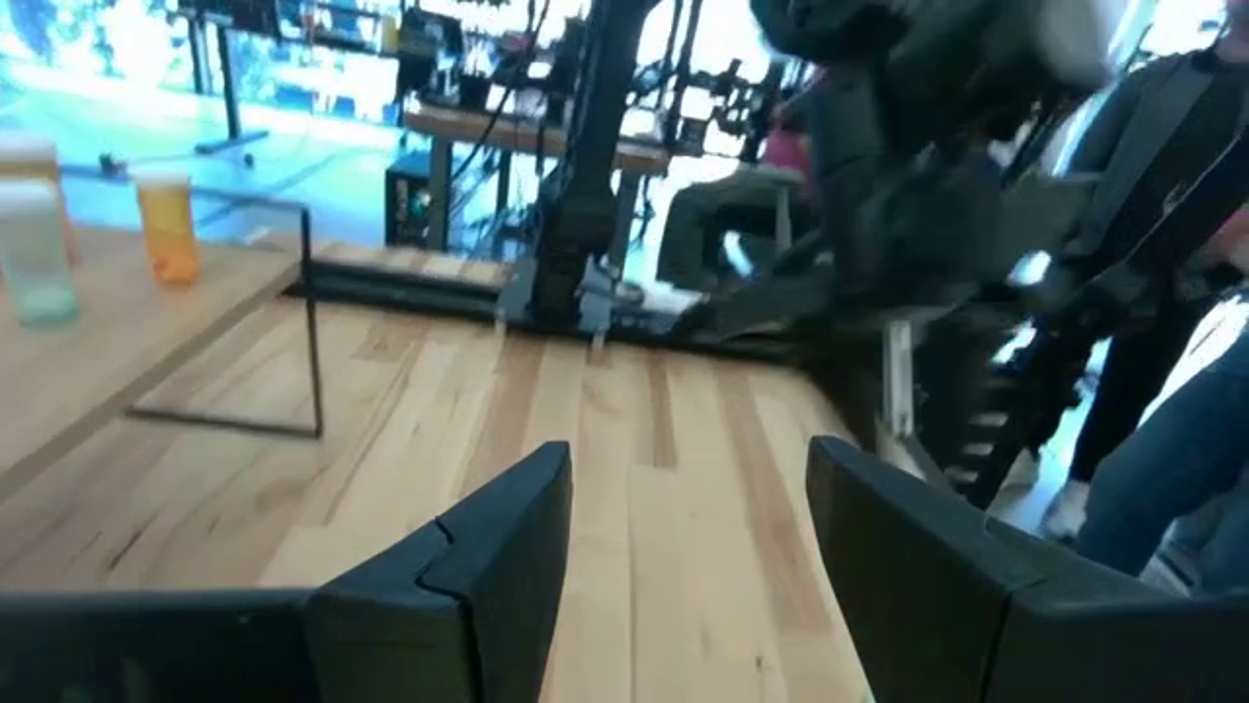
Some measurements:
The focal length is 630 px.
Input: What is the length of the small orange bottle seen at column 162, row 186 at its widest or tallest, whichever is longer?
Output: 6.2 cm
